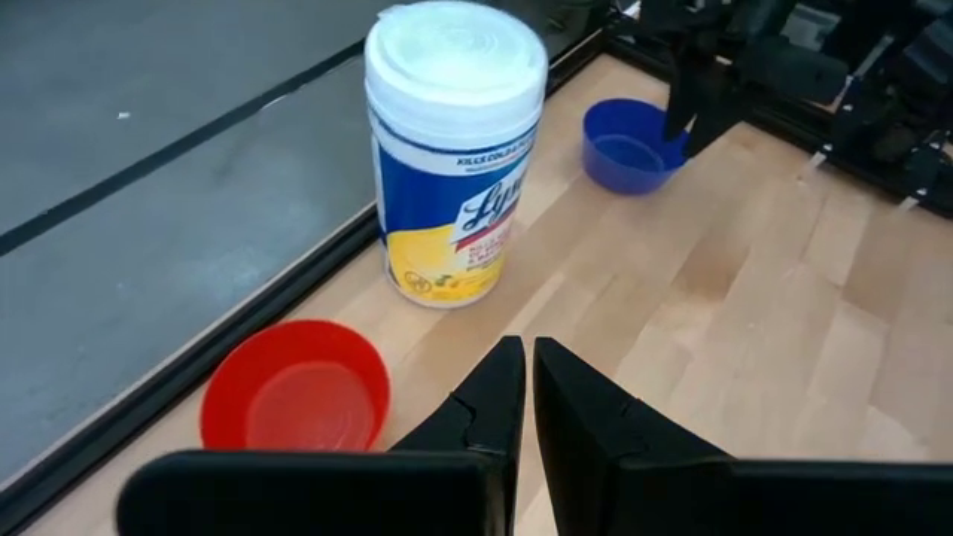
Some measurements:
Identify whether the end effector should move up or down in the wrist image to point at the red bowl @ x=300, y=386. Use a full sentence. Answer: As shown by the wrist cam, the gripper reaches the red bowl in aim by moving down.
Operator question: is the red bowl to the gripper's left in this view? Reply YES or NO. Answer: YES
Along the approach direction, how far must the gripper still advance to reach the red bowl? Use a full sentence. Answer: Only counting the approach direction, the red bowl is forward of the fingertip plane by 21.6 cm.
